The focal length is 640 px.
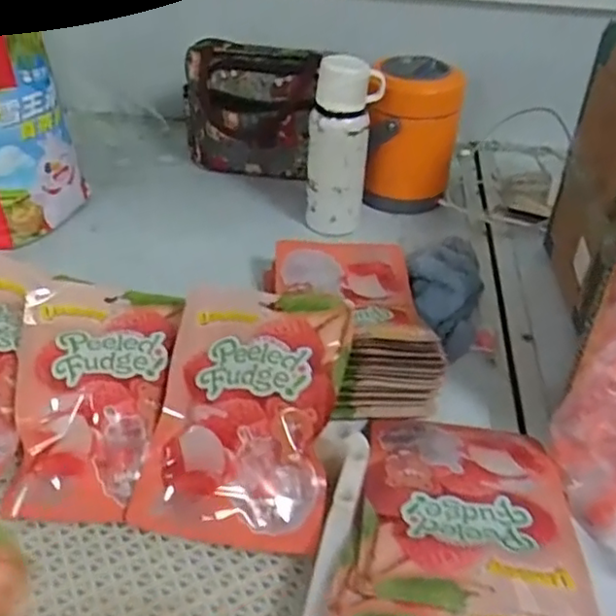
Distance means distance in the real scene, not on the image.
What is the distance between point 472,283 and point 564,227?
0.134m

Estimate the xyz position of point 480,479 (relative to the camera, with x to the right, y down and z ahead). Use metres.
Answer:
(0.142, 0.141, 0.530)

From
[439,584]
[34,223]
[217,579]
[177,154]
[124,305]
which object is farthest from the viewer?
[177,154]

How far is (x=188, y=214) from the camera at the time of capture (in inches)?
37.73

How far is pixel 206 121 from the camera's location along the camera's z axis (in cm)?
101.5

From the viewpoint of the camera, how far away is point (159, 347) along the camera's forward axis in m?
0.589

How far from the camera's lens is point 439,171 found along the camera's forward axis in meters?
0.939

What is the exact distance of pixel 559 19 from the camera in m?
1.268

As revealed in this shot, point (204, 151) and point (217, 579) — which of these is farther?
point (204, 151)

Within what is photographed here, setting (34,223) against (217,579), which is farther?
(34,223)

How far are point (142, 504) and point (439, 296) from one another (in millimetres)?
430

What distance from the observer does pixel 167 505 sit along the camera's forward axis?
1.693ft

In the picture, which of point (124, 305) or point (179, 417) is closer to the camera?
point (179, 417)

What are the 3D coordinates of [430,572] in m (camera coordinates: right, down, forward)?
(0.084, 0.180, 0.438)

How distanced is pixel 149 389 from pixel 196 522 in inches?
4.82

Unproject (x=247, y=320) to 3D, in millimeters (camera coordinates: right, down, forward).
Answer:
(-54, 11, 576)

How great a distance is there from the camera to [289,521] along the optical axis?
509 millimetres

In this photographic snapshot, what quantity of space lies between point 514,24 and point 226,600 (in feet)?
4.424

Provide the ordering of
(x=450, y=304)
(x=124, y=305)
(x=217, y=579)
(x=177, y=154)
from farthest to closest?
(x=177, y=154), (x=450, y=304), (x=124, y=305), (x=217, y=579)

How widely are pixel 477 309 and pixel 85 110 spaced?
82.9 centimetres

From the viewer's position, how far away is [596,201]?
688mm

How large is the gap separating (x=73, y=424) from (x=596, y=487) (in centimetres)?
45.0

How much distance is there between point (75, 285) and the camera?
2.037ft
